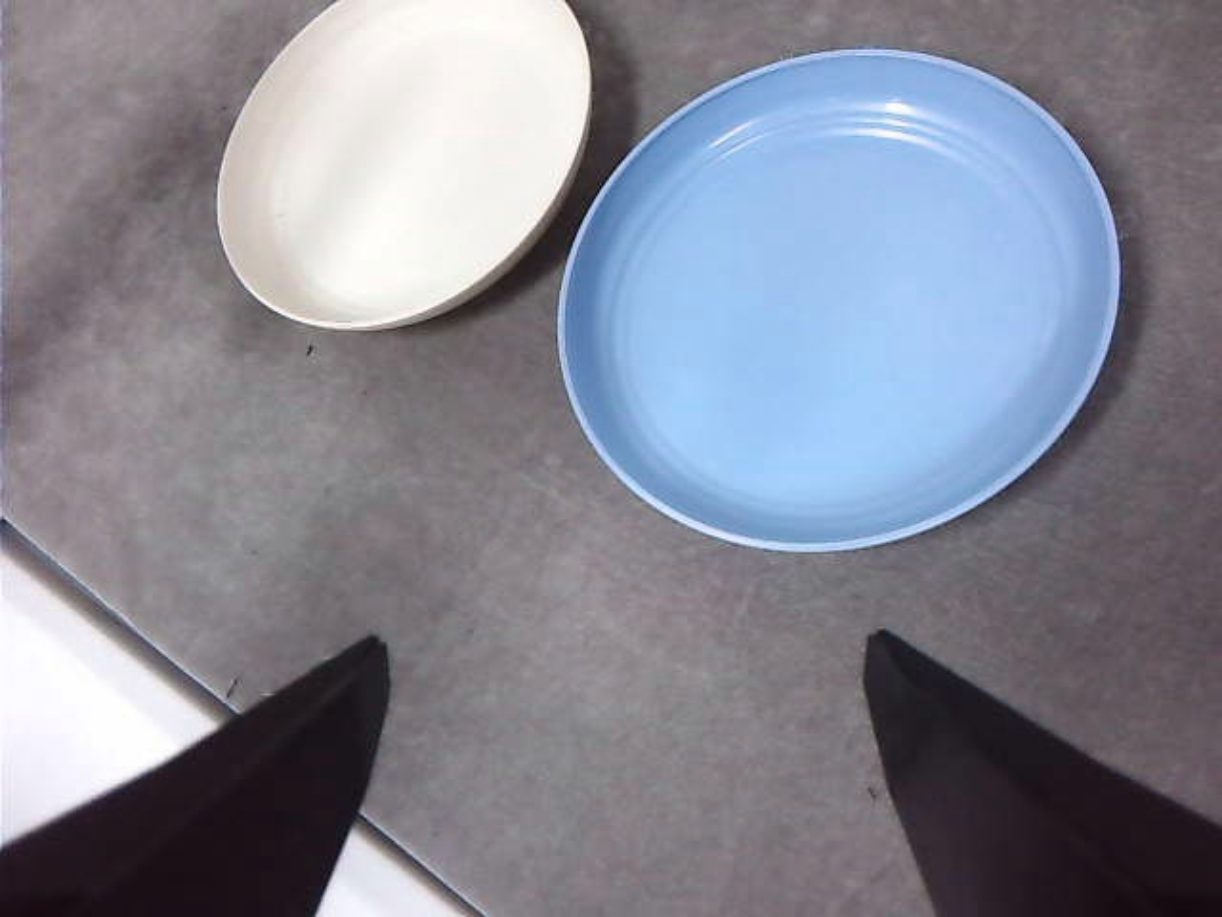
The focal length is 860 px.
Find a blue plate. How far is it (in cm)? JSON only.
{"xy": [841, 295], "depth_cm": 33.4}
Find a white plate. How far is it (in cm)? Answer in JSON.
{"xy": [403, 155], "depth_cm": 42.3}
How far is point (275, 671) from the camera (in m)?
0.370
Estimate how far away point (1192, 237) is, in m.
0.304
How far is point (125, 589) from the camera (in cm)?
41.1
